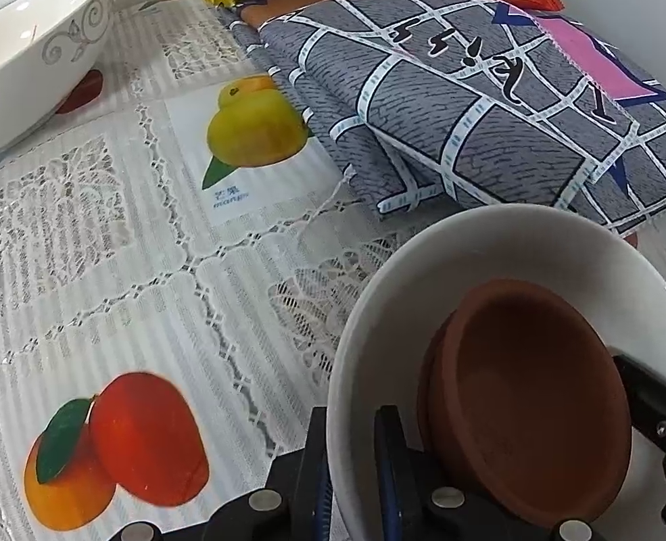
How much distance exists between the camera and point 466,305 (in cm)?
10.4

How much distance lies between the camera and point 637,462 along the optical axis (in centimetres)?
10.3

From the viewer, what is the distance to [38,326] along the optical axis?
14.8 centimetres

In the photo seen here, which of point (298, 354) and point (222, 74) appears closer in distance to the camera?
point (298, 354)

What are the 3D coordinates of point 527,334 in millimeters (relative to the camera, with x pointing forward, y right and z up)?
(115, 59, -18)

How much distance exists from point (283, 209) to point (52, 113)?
0.584 feet

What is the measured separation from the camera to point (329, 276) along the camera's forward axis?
0.17 metres

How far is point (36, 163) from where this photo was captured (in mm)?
188

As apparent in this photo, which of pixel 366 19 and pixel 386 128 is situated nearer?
pixel 386 128

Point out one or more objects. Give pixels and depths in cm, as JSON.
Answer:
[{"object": "smaller brown clay dish", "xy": [529, 405], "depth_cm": 11.2}, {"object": "folded grey checked cloth", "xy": [482, 101], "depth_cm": 13.1}]

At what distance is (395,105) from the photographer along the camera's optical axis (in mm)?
148

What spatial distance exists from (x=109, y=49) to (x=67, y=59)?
9.8 centimetres

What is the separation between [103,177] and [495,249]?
18.4 cm

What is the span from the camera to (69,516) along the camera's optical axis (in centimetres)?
11.4

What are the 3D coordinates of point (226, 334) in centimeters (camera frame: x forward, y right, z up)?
(15.4, -4.1, -2.4)

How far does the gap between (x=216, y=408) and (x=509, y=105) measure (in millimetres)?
192

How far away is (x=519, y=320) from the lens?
0.372 feet
